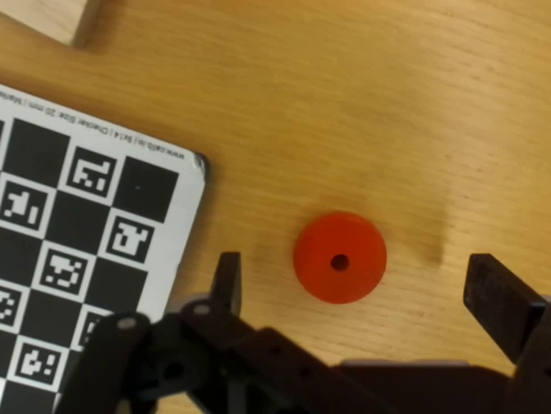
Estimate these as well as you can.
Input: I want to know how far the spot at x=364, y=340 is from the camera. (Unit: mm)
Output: 182 millimeters
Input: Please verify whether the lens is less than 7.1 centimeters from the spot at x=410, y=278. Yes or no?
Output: No
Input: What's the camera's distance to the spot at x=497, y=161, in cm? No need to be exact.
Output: 16 centimeters
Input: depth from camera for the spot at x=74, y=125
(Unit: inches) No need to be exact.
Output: 6 inches
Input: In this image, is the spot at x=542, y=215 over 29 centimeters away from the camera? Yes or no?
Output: No
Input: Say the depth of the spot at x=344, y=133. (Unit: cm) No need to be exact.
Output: 16 centimeters
